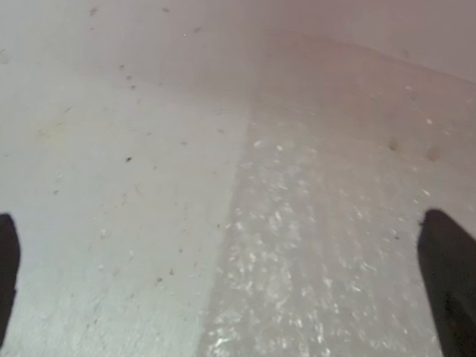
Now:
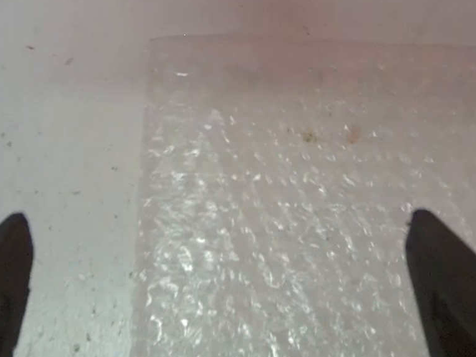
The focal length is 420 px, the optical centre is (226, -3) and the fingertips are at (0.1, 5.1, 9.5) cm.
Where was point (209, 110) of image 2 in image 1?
[313, 102]
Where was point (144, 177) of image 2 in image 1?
[247, 145]
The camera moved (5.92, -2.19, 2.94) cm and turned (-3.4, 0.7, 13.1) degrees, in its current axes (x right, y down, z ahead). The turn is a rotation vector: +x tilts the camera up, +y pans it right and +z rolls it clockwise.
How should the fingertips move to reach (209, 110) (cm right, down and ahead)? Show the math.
Same point in image 1: (313, 102)
Lens distortion: small
Corrected for the turn = (313, 102) rotated by (3.4, -0.7, -13.1) degrees = (325, 54)
Parallax in x = 325 - 209 = 116 px
Pixels from centre = 325 - 226 = 99 px
Depth = (focal length × move right - pixels from centre × move ahead) / parallax = (420 × 5.92 - 99 × 2.94) / 116 = (2486.4 - 291.06) / 116 = 2195.34 / 116 = 18.9 cm
Right of the camera ≈ -0.8 cm
Down from the camera ≈ 4.8 cm
Offset = (right, down, depth) - fingertips = (-0.8, 4.8, 18.9) - (0.1, 5.1, 9.5) = (-0.9, -0.3, 9.4) cm
Between the fingers? no
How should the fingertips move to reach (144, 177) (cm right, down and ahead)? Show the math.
Same point in image 1: (247, 145)
Lens distortion: small
Corrected for the turn = (247, 145) rotated by (3.4, -0.7, -13.1) degrees = (271, 110)
Parallax in x = 271 - 144 = 127 px
Pixels from centre = 271 - 226 = 45 px
Depth = (focal length × move right - pixels from centre × move ahead) / parallax = (420 × 5.92 - 45 × 2.94) / 127 = (2486.4 - 132.3) / 127 = 2354.1 / 127 = 18.5 cm
Right of the camera ≈ -3.6 cm
Down from the camera ≈ 7.5 cm
Offset = (right, down, depth) - fingertips = (-3.6, 7.5, 18.5) - (0.1, 5.1, 9.5) = (-3.7, 2.4, 9.0) cm
Between the fingers? no
